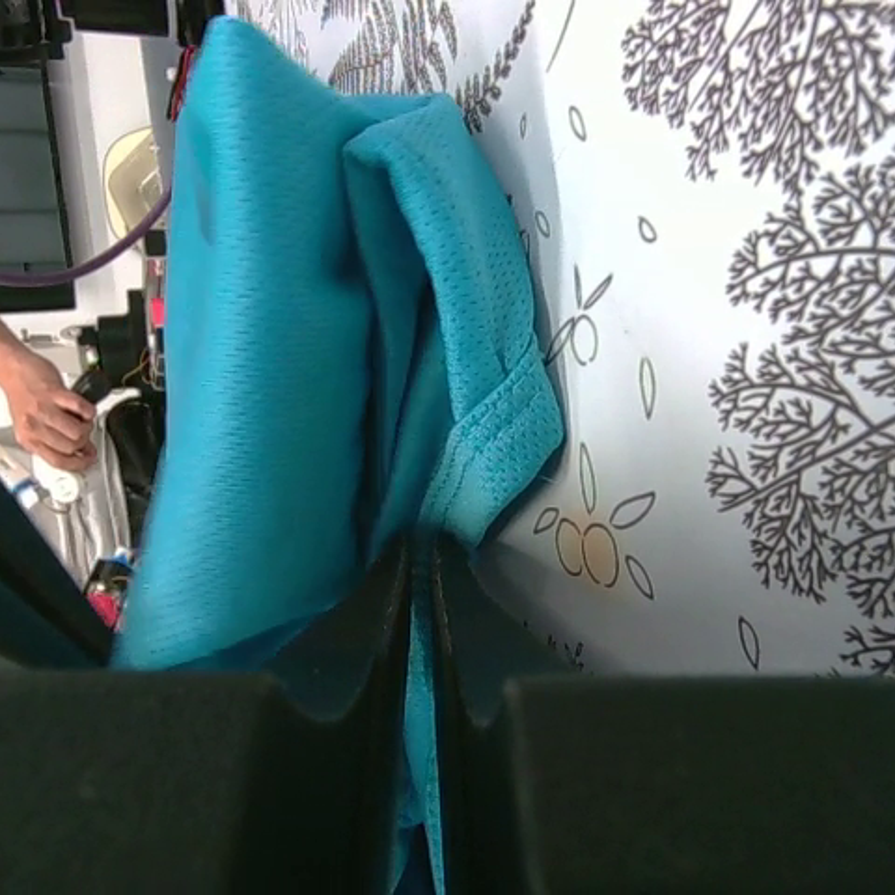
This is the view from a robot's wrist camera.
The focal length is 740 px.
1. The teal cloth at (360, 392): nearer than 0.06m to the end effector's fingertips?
yes
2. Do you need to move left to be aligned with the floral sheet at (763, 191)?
no
